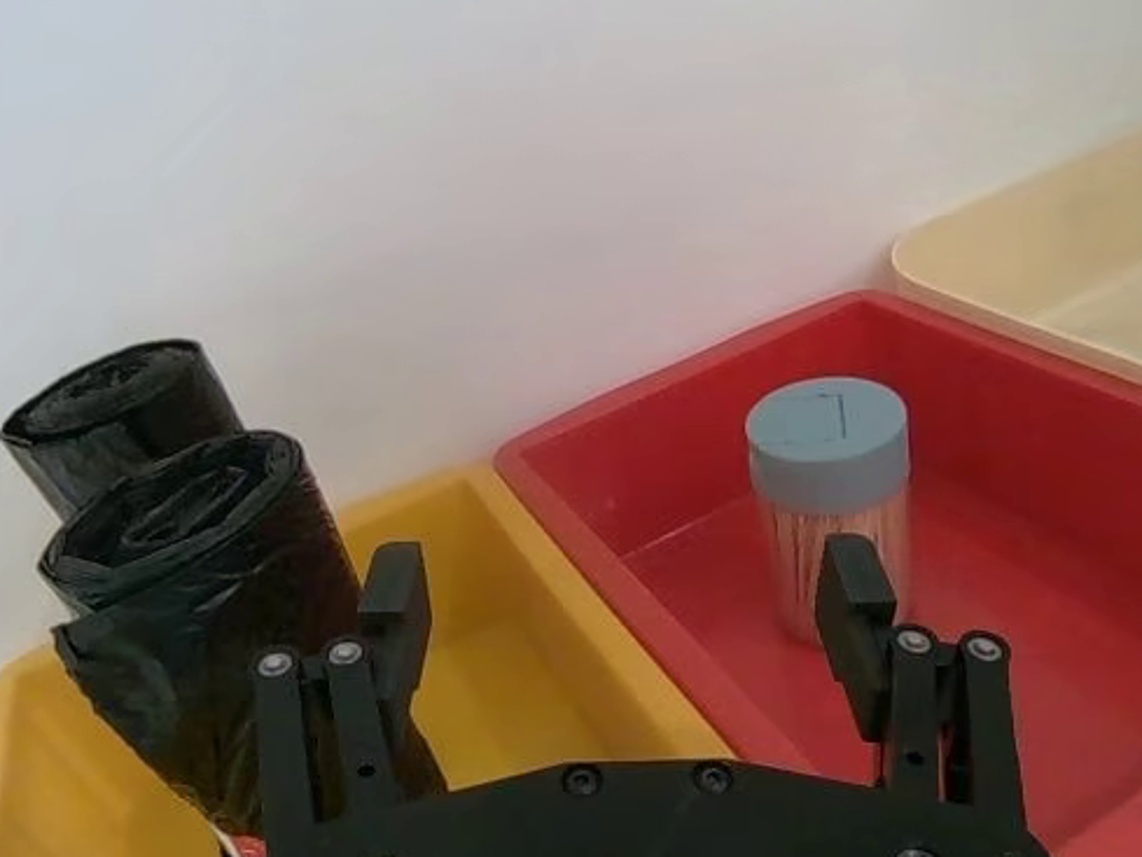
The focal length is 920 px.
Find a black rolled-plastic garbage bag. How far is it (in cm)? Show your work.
Pixel: (141, 405)
Edges: (24, 468), (213, 371)
Apparent size = √((213 − 24)² + (468 − 371)²) = 212 px
Real size ≈ 5.0 cm
Depth = focal length × real size ÷ apparent size = 920 × 5.0 ÷ 212 = 21.7 cm
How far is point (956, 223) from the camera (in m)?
0.444
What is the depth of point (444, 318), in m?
0.338
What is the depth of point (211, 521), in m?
0.167
